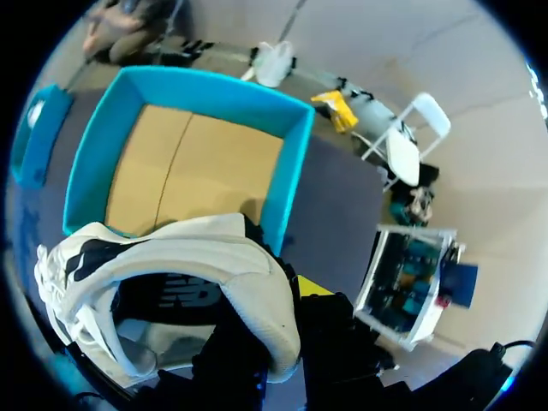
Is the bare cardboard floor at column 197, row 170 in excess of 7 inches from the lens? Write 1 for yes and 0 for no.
1
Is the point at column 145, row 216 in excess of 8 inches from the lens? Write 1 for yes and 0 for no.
1
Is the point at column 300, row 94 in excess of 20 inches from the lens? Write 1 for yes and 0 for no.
1
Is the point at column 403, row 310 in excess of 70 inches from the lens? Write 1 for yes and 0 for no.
0
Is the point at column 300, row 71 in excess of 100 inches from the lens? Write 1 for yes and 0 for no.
0
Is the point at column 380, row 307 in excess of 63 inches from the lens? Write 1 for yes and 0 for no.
0
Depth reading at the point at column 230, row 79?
about 8.1 inches
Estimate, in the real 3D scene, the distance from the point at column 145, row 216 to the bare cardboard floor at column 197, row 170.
about 5.7 inches
